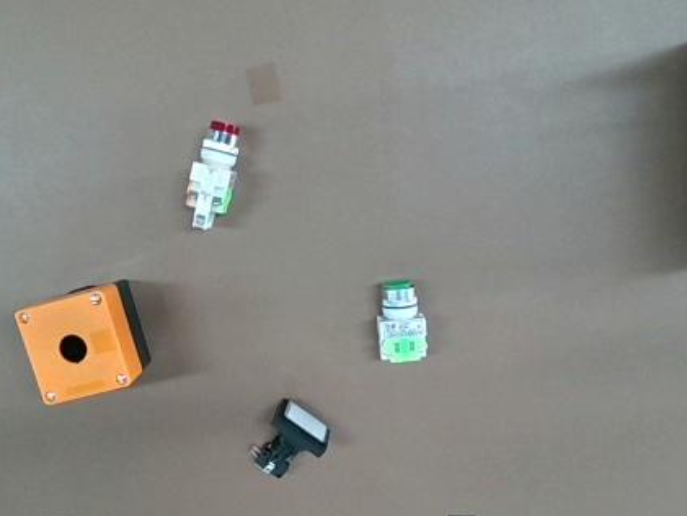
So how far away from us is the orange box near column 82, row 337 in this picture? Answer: about 46.7cm
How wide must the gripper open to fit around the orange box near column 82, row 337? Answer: about 8.7cm
